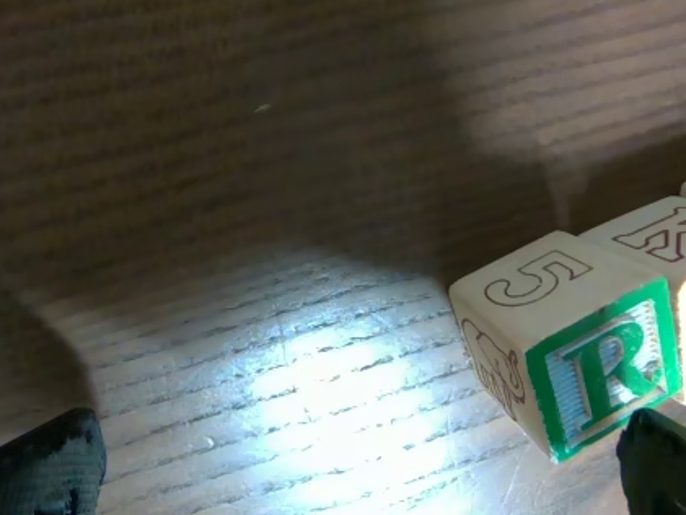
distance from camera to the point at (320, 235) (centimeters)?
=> 10.4
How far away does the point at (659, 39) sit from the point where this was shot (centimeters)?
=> 11.0
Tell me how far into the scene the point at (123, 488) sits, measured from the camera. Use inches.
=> 4.3
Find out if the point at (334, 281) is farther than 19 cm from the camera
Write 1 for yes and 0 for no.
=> 0
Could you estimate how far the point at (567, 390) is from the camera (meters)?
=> 0.091
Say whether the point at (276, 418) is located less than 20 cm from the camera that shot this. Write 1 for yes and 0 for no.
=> 1
